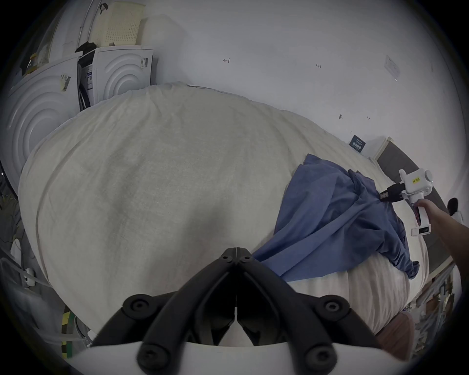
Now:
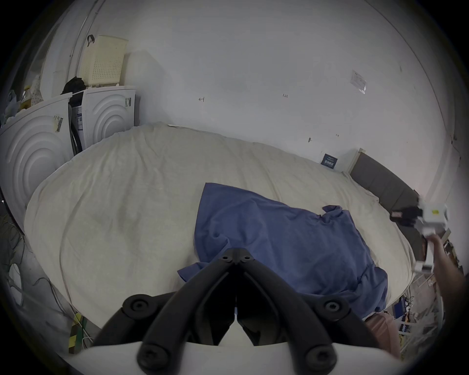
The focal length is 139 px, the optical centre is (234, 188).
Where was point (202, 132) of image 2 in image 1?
[226, 93]
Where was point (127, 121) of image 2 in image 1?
[143, 81]
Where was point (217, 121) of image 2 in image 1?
[242, 84]
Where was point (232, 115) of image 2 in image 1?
[260, 79]
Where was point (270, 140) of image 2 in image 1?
[299, 110]
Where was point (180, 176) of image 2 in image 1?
[203, 122]
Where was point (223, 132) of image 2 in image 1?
[249, 96]
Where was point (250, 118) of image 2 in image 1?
[280, 84]
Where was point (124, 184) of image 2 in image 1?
[130, 128]
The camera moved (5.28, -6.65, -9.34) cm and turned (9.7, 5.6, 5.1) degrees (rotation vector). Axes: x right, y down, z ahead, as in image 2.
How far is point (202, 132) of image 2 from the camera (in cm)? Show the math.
Match in image 1: (226, 93)
Lens distortion: too large to triangulate
Depth ≈ 97.4 cm
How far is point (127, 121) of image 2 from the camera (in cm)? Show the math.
Match in image 1: (143, 81)
Lens distortion: too large to triangulate
Depth ≈ 85.0 cm
